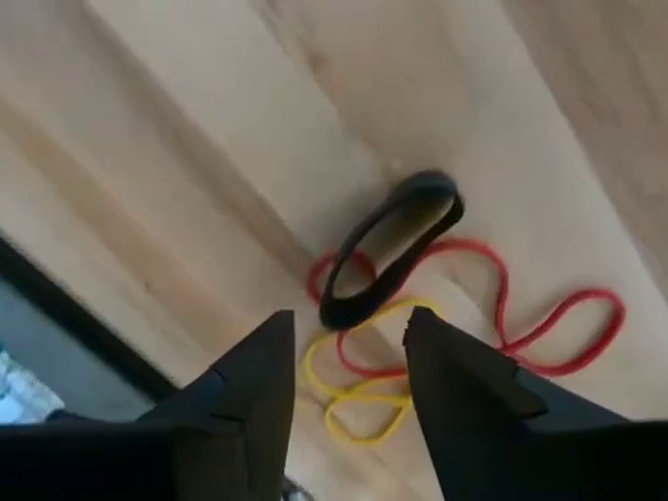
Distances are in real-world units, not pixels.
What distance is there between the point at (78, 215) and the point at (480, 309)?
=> 14.7 centimetres
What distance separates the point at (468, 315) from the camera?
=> 16.5 centimetres
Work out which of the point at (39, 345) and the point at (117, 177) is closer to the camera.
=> the point at (117, 177)
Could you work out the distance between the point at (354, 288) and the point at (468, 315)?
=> 4.2 centimetres
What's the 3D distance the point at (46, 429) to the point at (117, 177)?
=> 13.0 centimetres
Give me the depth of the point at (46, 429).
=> 3.4 centimetres
